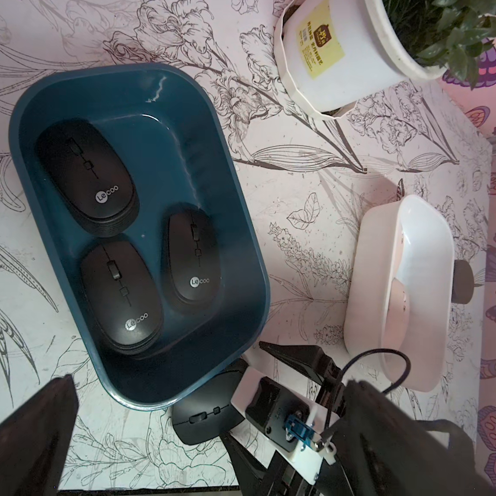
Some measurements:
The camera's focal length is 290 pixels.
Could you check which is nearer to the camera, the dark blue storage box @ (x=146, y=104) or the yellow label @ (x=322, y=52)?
the dark blue storage box
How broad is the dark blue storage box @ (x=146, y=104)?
I'd put it at 16.5 centimetres.
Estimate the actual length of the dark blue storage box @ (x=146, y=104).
About 24.7 centimetres, I think.
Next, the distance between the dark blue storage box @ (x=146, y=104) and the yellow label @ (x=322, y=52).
It's about 21.3 centimetres.
